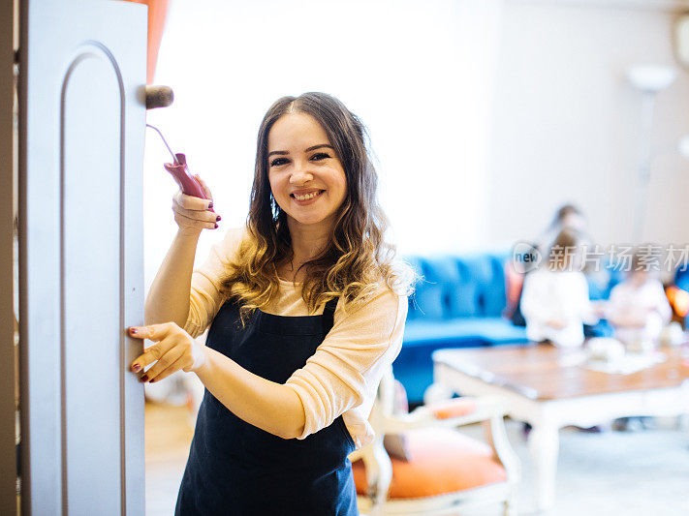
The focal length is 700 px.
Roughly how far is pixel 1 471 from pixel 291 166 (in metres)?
0.61

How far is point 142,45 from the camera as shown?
794 mm

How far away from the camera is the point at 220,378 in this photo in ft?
2.99

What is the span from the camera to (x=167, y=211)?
4220 millimetres

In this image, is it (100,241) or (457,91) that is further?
(457,91)

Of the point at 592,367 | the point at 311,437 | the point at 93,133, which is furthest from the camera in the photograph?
the point at 592,367

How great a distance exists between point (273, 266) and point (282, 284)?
4 centimetres

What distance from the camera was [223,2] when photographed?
434 centimetres

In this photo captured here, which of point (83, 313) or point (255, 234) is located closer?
point (83, 313)

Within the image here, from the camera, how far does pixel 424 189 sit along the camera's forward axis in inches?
200

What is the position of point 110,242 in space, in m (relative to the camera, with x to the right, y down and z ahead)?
(-0.26, -0.02, 0.78)

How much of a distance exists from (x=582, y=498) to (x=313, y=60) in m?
3.13

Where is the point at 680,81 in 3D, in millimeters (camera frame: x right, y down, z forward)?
(2884, -1513, 5983)

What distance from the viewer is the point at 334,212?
120 cm

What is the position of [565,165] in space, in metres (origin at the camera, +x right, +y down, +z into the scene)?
(1.79, -0.75, 5.64)

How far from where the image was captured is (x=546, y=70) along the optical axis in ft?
18.0

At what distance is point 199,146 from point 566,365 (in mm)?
2509

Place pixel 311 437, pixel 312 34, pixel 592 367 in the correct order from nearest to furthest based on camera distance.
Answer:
pixel 311 437 → pixel 592 367 → pixel 312 34

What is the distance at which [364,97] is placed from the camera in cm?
484

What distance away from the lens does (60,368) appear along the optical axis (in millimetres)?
730

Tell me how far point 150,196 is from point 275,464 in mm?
3258

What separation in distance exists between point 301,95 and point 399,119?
3.87 m

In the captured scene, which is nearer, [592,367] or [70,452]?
[70,452]
